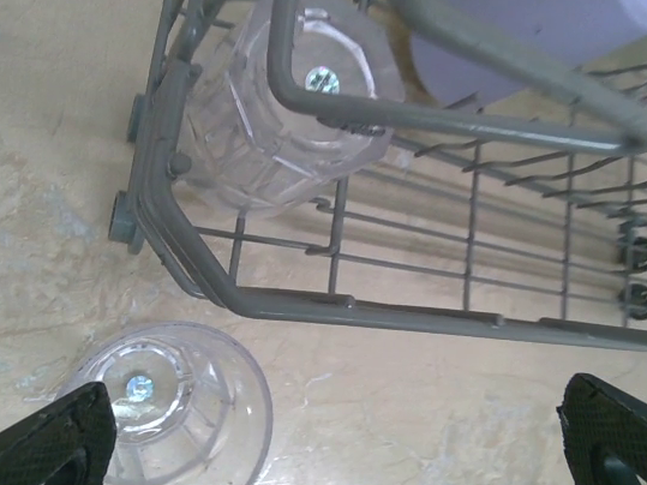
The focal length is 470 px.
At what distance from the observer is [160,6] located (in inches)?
10.76

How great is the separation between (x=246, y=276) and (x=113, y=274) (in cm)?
7.5

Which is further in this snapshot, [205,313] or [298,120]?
[205,313]

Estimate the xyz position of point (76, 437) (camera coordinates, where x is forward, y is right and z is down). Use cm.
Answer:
(9.0, -4.8, 3.7)

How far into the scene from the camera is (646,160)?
47.2cm

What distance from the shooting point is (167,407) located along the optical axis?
260 mm

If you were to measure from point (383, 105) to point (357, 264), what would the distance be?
0.24 metres

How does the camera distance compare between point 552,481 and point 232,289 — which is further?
point 552,481

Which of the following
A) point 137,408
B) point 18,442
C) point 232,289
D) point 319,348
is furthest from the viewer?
point 319,348

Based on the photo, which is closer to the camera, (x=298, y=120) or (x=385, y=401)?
(x=298, y=120)

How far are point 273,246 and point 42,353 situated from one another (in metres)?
0.14

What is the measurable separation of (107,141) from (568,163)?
1.317ft

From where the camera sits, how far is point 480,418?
0.37m

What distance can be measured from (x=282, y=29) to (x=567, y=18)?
20.6cm

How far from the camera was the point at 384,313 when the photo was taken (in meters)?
0.15

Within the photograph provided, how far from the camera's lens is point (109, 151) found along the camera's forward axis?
25.6cm

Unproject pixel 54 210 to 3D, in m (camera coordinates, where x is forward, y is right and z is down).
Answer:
(0.241, -0.139, -0.016)

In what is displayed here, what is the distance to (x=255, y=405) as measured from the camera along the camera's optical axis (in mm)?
284

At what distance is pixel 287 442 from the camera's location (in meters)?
0.29

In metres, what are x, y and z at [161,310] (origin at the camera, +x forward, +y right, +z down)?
(0.262, -0.090, 0.038)

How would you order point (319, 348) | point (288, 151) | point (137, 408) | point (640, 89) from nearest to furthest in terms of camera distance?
point (288, 151) → point (137, 408) → point (319, 348) → point (640, 89)

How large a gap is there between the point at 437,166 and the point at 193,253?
0.28 metres

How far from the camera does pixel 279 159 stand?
0.16 m
